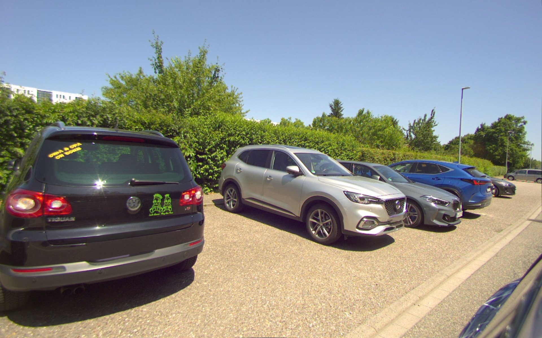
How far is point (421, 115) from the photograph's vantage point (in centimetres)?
2924

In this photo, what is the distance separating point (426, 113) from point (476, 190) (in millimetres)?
24642

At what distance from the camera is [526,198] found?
48.1 feet

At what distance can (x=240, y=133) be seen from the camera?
9.47 metres

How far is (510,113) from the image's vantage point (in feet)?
230

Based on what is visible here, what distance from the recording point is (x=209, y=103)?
1013 centimetres

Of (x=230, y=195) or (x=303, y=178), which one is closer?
(x=303, y=178)

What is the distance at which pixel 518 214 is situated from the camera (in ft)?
31.2

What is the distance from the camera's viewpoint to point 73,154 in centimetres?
234

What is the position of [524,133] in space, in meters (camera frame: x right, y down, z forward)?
(62.55, -7.57, 68.21)

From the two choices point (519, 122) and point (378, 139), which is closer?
point (378, 139)

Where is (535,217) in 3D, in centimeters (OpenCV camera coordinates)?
(906, 168, 946)

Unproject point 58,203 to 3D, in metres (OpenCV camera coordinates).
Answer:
(-1.62, 0.28, 2.16)

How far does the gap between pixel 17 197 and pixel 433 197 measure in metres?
7.06

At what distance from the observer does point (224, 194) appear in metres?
7.14

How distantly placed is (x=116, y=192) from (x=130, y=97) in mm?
9094

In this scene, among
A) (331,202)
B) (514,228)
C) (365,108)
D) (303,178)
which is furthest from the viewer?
(365,108)

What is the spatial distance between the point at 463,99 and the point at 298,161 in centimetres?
2709

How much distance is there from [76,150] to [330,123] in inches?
741

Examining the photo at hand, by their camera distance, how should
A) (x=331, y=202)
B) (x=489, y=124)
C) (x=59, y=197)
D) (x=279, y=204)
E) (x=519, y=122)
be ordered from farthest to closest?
1. (x=489, y=124)
2. (x=519, y=122)
3. (x=279, y=204)
4. (x=331, y=202)
5. (x=59, y=197)

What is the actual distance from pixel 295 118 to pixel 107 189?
155ft

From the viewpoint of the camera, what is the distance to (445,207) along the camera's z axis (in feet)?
20.4

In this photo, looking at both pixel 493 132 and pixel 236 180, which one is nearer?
pixel 236 180
